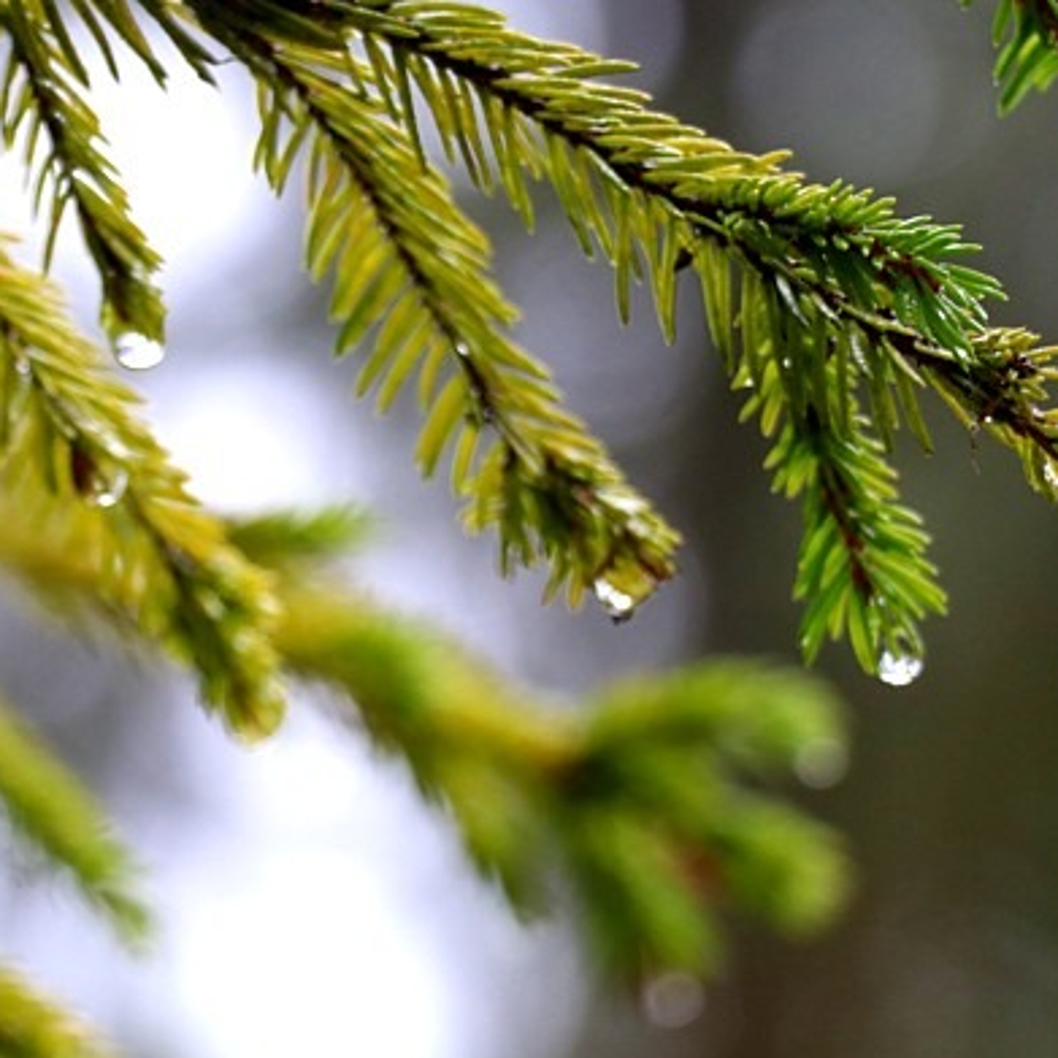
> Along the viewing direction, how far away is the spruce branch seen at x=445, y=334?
10.2 inches
